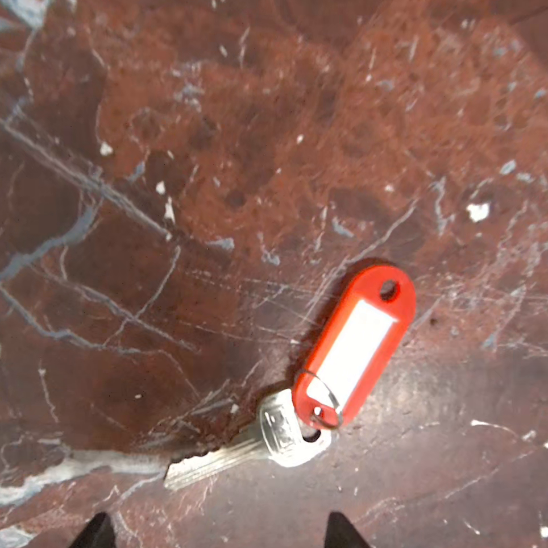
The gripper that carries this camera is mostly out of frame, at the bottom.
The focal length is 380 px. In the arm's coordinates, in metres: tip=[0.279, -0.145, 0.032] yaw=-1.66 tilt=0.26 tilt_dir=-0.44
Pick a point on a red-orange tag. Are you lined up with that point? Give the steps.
Red-orange tag: at (360, 344)
Where the gripper would land: (208, 474)
Gap right in the picture ≈ 0.044 m
Gap up in the picture ≈ 0.039 m
Picture right, in the arm's axes = (cos(yaw), sin(yaw)) = (cos(-1.66), sin(-1.66)) = (-0.089, -0.996)
Picture up, in the arm's axes = (-sin(yaw), cos(yaw)) = (0.996, -0.089)
Move = gap right × picture right + gap up × picture up = 0.044 × (-0.089, -0.996) + 0.039 × (0.996, -0.089) = (0.035, -0.047) m
New position = tip + move = (0.279, -0.145) + (0.035, -0.047) = (0.314, -0.192) m
Distance to move = √(0.035² + (-0.047)²) = 0.059 m
Lined up (within 0.02 m)? 0.059 ≥ 0.02, so no
